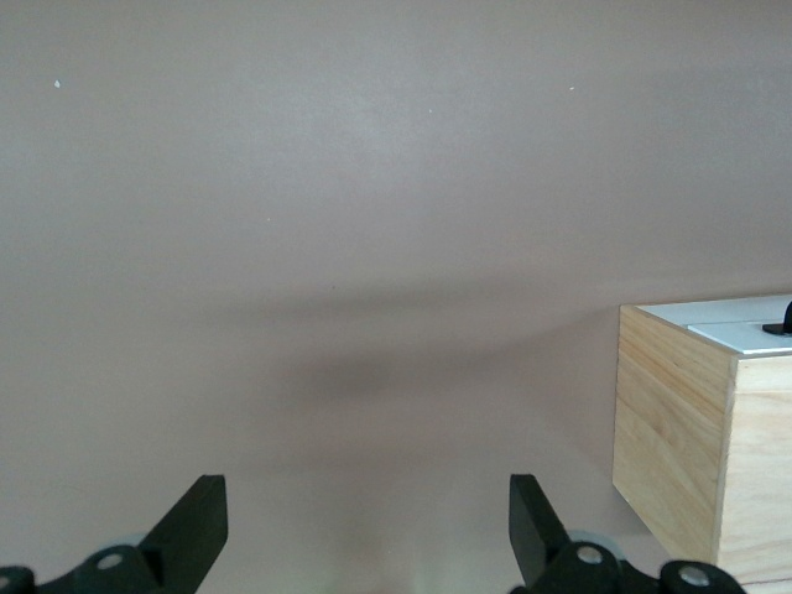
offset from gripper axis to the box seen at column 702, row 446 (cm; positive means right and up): (30, -10)
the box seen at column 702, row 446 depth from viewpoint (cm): 46
